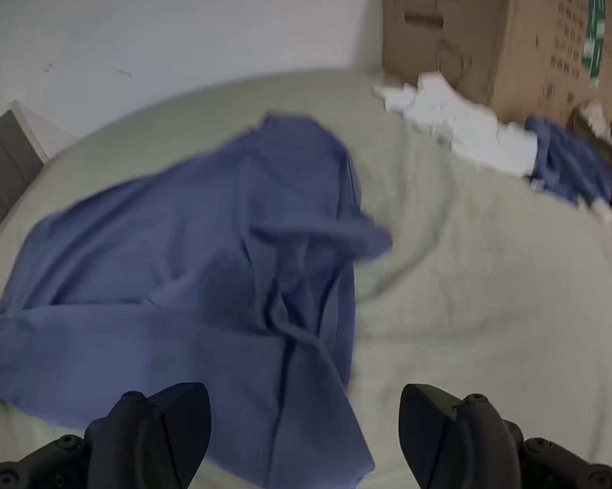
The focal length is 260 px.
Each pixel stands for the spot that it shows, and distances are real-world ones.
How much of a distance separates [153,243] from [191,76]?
840mm

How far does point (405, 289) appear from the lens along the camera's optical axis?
199 millimetres

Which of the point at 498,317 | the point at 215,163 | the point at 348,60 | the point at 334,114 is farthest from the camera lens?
the point at 348,60

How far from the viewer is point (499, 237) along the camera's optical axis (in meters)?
0.230

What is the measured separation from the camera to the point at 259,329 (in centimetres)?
18.2

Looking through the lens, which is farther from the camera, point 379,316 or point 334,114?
point 334,114

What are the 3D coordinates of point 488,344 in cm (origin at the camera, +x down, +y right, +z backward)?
(7.4, 14.5, -16.0)

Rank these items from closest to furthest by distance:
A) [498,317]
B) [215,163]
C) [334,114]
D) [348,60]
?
1. [498,317]
2. [215,163]
3. [334,114]
4. [348,60]

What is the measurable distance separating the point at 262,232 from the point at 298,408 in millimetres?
153

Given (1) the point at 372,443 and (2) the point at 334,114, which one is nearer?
(1) the point at 372,443

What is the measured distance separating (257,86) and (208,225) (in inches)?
23.03

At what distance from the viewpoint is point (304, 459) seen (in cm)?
13.2

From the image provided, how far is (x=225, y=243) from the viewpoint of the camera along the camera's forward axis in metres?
0.237

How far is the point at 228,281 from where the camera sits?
0.684ft

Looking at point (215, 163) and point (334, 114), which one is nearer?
point (215, 163)

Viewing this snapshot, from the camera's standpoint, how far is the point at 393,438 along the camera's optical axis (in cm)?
12.8

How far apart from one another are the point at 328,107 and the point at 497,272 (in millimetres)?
424

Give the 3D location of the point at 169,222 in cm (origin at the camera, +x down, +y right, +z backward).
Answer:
(-2.8, -15.3, -26.7)

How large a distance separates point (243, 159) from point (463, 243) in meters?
0.263

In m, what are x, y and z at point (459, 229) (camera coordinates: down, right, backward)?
(-0.020, 0.158, -0.239)

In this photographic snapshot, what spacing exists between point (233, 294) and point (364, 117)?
15.53 inches

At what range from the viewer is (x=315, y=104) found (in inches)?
19.37

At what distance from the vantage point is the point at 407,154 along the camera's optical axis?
33.6 centimetres
